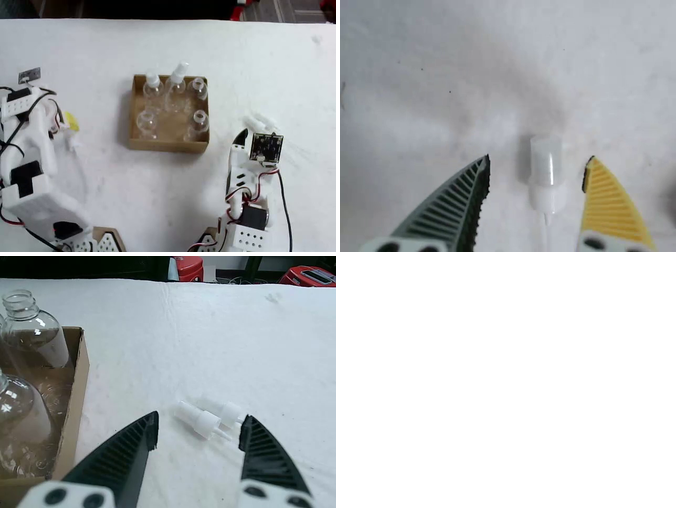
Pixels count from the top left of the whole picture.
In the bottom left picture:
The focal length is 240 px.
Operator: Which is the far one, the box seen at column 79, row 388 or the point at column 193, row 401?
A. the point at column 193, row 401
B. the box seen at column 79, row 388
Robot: A. the point at column 193, row 401
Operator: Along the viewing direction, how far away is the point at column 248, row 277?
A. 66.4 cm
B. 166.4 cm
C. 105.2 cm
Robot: B. 166.4 cm
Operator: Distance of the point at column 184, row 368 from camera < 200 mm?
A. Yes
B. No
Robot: B. No
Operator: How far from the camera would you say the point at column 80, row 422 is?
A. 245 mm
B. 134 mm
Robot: A. 245 mm
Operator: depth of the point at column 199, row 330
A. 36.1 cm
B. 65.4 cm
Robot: A. 36.1 cm
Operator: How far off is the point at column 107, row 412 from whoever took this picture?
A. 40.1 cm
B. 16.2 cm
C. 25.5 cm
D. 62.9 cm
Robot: C. 25.5 cm
